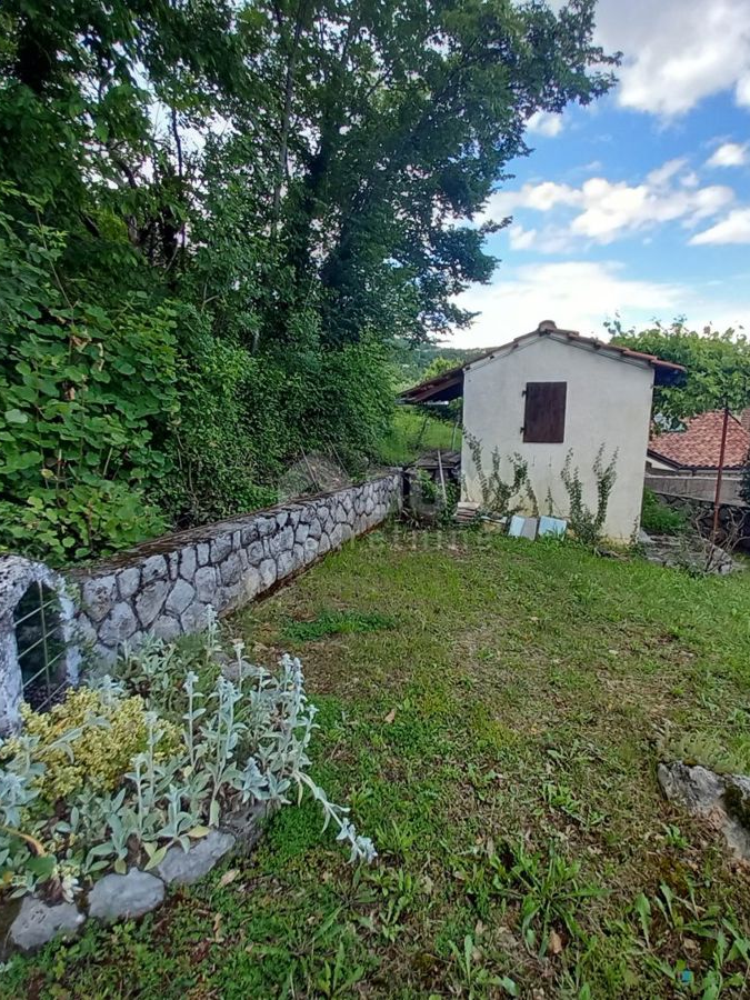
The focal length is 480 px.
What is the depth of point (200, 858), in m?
1.94
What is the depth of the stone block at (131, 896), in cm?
177.9
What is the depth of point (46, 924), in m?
1.65
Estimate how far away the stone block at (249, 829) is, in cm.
210.5
